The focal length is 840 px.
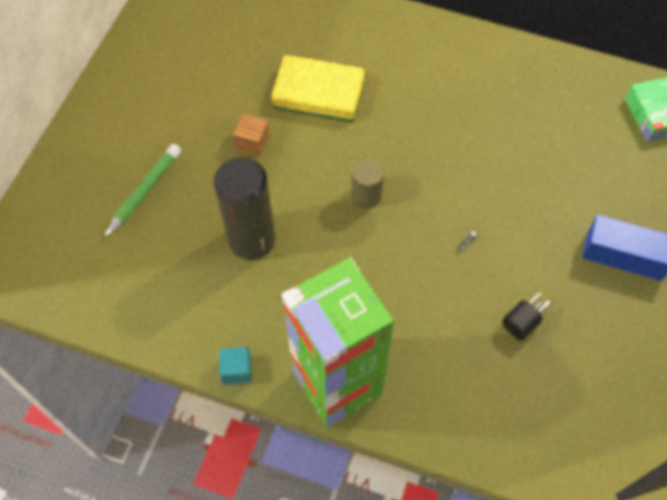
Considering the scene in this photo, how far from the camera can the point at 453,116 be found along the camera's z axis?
102.6 cm

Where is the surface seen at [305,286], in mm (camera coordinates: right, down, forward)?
(-23, 30, 702)

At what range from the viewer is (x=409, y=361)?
2.902ft

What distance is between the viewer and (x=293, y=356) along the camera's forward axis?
821 millimetres

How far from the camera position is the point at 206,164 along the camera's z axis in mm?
996

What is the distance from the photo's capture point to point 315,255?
94.1 cm

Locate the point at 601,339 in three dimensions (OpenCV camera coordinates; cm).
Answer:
(28.6, 9.5, 89.4)

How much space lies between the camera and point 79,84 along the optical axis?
104.9cm

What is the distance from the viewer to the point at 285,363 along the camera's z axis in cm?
88.4

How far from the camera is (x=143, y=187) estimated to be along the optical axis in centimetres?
96.6

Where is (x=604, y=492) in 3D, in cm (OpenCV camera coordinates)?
(26.6, 23.8, 82.3)

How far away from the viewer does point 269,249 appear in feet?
3.062
